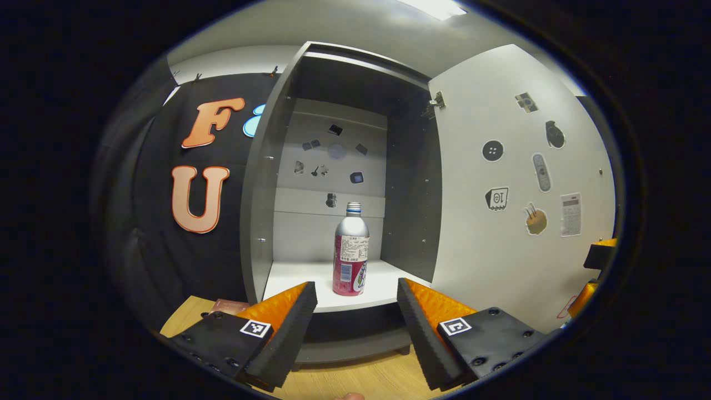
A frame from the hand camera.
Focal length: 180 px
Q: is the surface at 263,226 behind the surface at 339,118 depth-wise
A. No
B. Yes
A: A
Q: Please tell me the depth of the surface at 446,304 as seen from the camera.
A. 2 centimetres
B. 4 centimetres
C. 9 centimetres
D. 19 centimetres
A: C
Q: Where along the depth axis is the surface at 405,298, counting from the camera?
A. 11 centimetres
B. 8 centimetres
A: A
